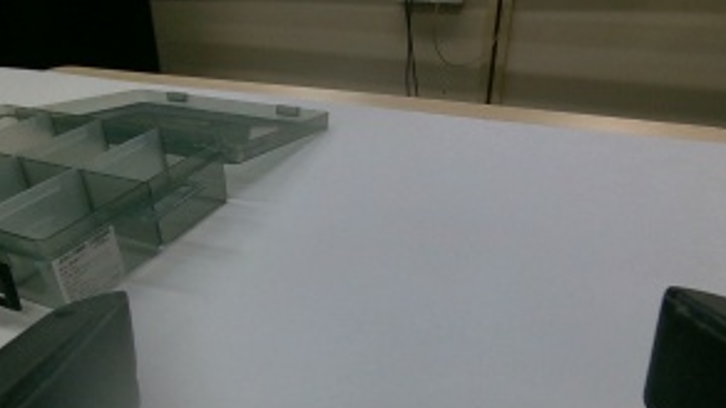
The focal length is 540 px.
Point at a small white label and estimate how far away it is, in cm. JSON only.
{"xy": [88, 269], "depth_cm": 24.3}
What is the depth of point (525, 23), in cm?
139.8
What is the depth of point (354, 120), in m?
0.45
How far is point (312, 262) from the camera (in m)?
0.28
